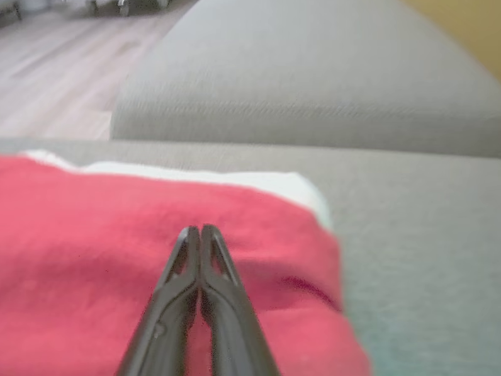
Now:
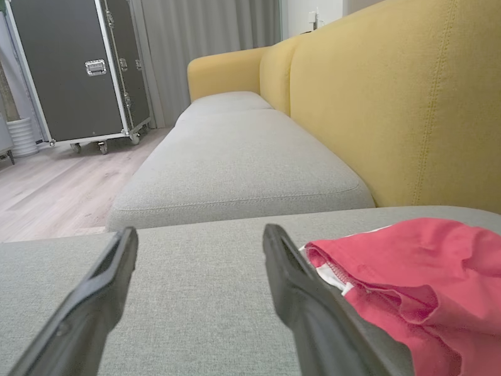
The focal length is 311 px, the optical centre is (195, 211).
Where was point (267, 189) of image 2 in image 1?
[369, 97]
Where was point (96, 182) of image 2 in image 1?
[113, 54]
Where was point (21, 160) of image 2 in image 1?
[28, 16]
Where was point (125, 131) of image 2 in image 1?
out of view
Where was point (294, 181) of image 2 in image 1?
[416, 89]
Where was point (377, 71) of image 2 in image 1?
out of view
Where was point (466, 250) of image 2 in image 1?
out of view
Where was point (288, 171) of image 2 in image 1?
[405, 69]
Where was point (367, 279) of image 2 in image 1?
out of view
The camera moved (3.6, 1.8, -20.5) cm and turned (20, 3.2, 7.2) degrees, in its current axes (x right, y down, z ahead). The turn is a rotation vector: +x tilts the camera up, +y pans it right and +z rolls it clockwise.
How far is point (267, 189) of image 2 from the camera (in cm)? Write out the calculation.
Same point in image 1: (369, 97)
Lens distortion: small
Corrected for the turn = (369, 97) rotated by (-20, -3.2, -7.2) degrees = (328, 194)
Parallax in x = 328 - 267 = 61 px
Pixels from centre = 328 - 195 = 133 px
Depth = (focal length * move right - pixels from centre * move ahead) / parallax = (311 * 3.6 - 133 * (-20.5)) / 61 = (1119.6 - (-2726.5)) / 61 = 3846.1 / 61 = 63.1 cm
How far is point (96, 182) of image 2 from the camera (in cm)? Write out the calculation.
Same point in image 1: (113, 54)
Lens distortion: small
Corrected for the turn = (113, 54) rotated by (-20, -3.2, -7.2) degrees = (92, 183)
Parallax in x = 92 - 96 = -4 px, too small to triangulate
Estimated depth ≈ 199.7 cm
